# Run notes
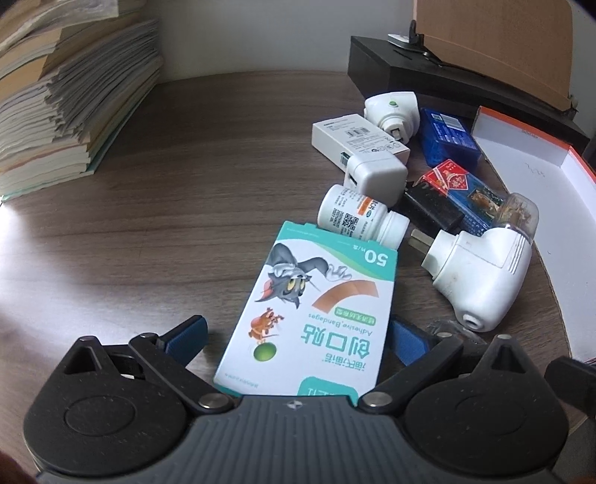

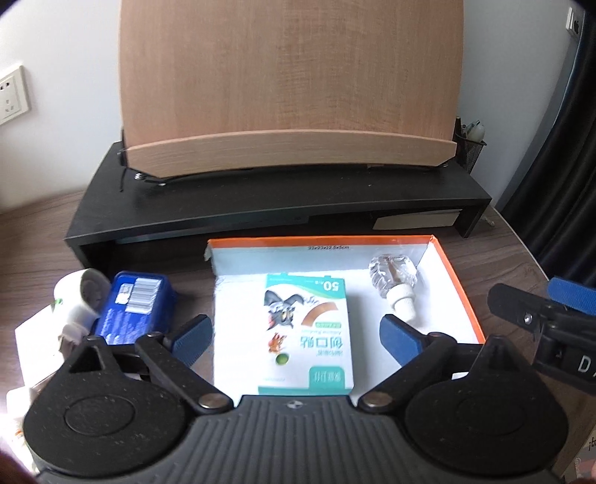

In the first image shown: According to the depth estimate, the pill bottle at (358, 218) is 17.2 centimeters from the camera.
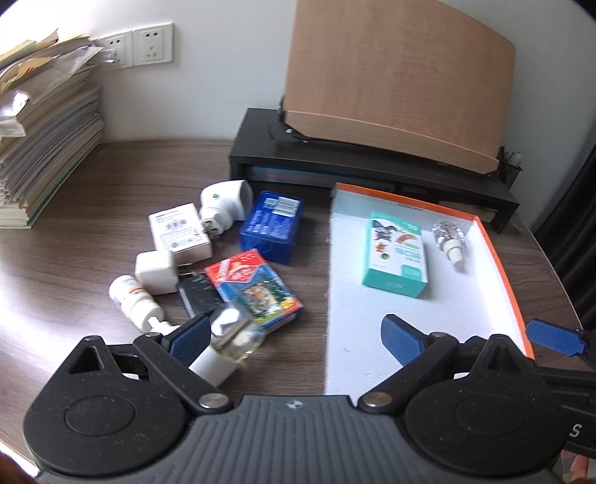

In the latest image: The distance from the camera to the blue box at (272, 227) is 31.0 centimeters.
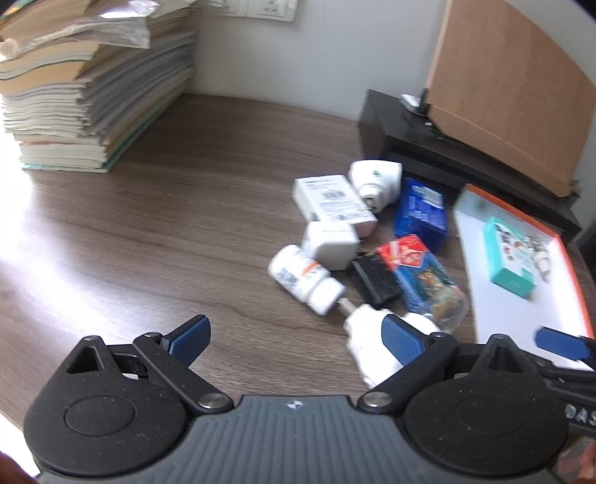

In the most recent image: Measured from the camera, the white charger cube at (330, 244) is 22.8 centimeters away.
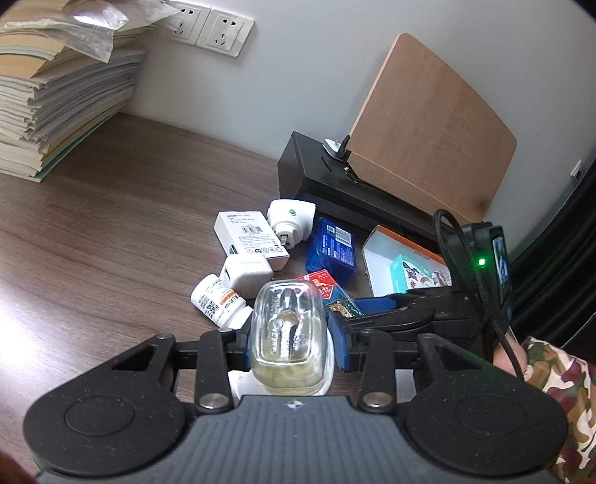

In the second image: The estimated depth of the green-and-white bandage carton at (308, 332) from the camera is 20.9 centimeters.
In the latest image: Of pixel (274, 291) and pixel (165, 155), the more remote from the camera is pixel (165, 155).
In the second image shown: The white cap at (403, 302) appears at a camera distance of 24.3 centimeters.
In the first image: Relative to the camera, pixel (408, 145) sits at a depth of 28.0 centimeters.
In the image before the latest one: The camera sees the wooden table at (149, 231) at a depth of 24.9 centimeters.
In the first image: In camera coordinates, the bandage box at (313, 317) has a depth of 12.8 centimeters.
